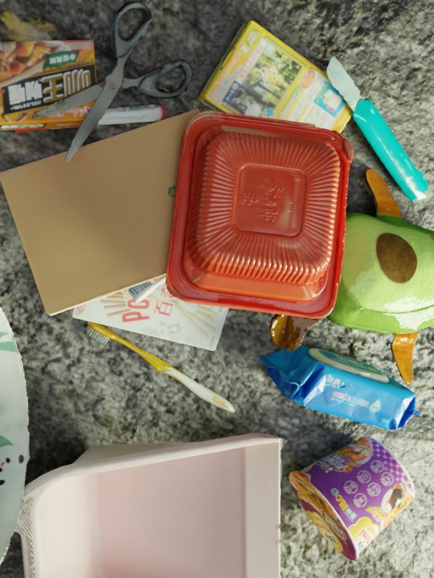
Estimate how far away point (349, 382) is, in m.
0.750
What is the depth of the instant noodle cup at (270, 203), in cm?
67.3
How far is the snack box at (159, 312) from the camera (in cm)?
75.0
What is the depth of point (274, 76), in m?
0.712
